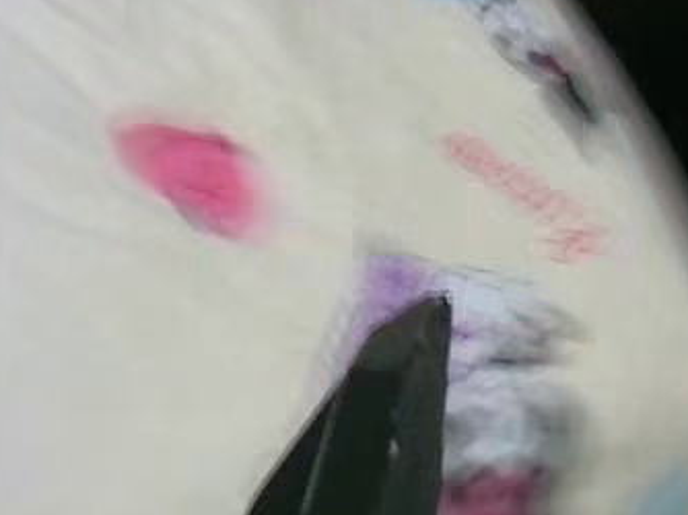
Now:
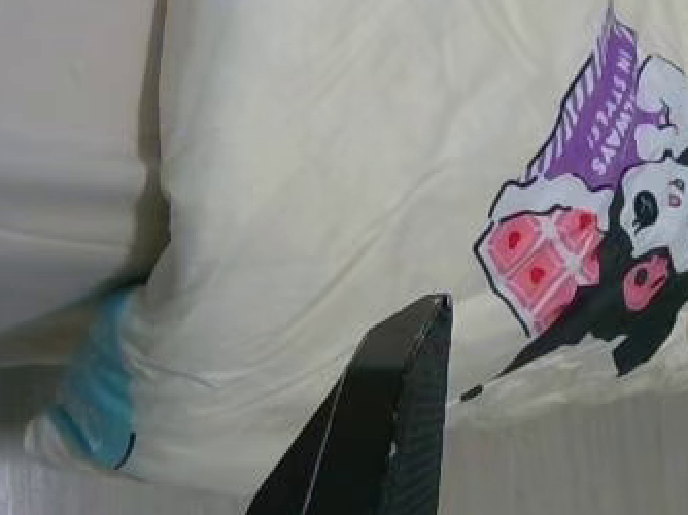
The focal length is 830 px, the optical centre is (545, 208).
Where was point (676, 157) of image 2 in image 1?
[490, 361]
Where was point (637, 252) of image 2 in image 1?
[468, 472]
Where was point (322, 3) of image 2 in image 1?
[11, 372]
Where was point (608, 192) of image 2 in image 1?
hidden
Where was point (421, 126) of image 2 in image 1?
[160, 454]
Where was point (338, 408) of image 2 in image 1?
on the gripper
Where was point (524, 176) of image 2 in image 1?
hidden
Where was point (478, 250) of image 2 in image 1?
out of view
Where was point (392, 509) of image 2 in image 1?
on the gripper
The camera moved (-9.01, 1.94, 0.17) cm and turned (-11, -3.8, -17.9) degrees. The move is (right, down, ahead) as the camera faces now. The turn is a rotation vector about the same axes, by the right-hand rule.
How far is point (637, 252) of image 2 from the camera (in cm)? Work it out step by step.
Match in image 1: (468, 472)
Lens distortion: small
Corrected for the turn = (468, 472) rotated by (11, 3.8, 17.9) degrees = (475, 280)
Parallax in x = 475 - 637 = -162 px
Pixels from centre = 475 - 545 = -70 px
Depth = (focal length * move right - pixels from centre * move ahead) / parallax = (830 * (-9.01) - (-70) * 0.17) / (-162) = (-7478.3 - (-11.9)) / (-162) = -7466.4 / (-162) = 46.1 cm
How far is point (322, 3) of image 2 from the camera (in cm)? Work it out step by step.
Match in image 1: (11, 372)
Lens distortion: small
Corrected for the turn = (11, 372) rotated by (11, 3.8, 17.9) degrees = (86, 54)
Parallax in x = 86 - 322 = -236 px
Pixels from centre = 86 - 545 = -459 px
Depth = (focal length * move right - pixels from centre * move ahead) / parallax = (830 * (-9.01) - (-459) * 0.17) / (-236) = (-7478.3 - (-78.03)) / (-236) = -7400.27 / (-236) = 31.4 cm
